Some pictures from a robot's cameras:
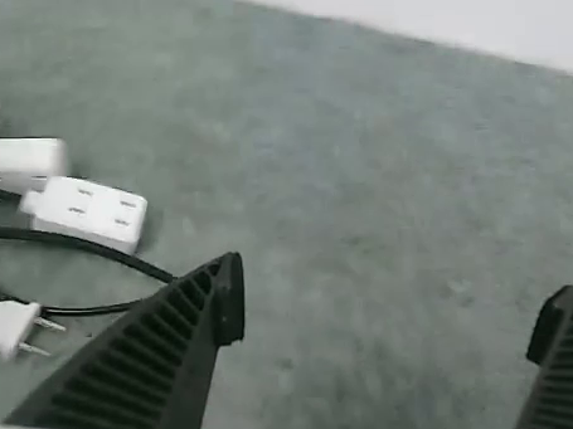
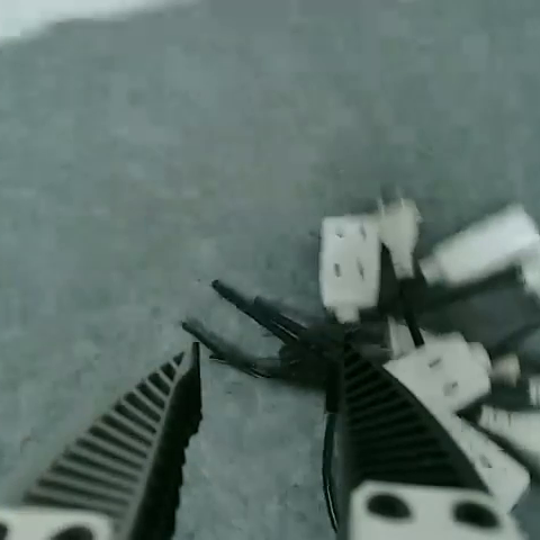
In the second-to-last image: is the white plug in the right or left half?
left
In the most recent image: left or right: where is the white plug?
right
